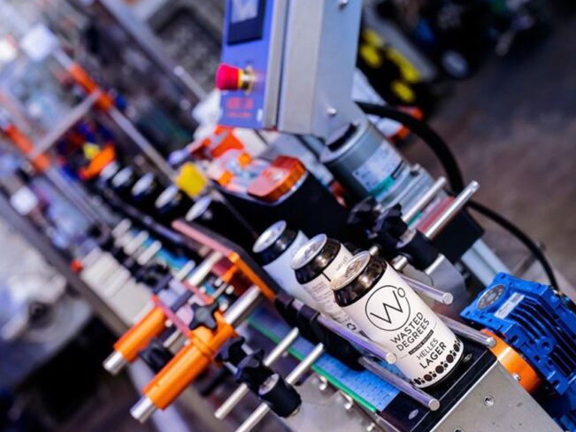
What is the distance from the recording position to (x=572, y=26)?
181 inches

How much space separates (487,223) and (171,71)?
2029mm

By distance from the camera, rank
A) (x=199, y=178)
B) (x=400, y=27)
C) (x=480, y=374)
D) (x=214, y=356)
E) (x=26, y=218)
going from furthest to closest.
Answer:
1. (x=400, y=27)
2. (x=26, y=218)
3. (x=199, y=178)
4. (x=214, y=356)
5. (x=480, y=374)

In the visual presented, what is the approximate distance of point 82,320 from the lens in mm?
5351

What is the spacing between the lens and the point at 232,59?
1.60 meters

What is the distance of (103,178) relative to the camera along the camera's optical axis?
8.51 feet

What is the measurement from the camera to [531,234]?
3.27 metres

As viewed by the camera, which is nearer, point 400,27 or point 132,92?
point 132,92

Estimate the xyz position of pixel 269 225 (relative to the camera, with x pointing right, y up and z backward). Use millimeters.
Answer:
(-38, -19, -1400)

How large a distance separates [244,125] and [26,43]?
2.51 m

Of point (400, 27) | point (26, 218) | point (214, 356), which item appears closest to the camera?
point (214, 356)

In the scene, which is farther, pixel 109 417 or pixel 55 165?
pixel 109 417

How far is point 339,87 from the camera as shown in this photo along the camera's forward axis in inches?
56.8

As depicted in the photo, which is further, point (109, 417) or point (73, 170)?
point (109, 417)

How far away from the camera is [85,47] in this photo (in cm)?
371

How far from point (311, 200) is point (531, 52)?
3.91 metres

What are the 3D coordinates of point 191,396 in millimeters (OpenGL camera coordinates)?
(-384, -716, -2696)

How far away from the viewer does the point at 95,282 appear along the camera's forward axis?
10.7 feet

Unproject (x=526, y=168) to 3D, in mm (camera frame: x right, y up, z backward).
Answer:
(1278, 253, -3718)

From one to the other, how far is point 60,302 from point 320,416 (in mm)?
4308

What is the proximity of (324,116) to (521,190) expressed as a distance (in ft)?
7.99

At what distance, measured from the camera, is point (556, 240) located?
3.14m

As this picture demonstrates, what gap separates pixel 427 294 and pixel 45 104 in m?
3.09
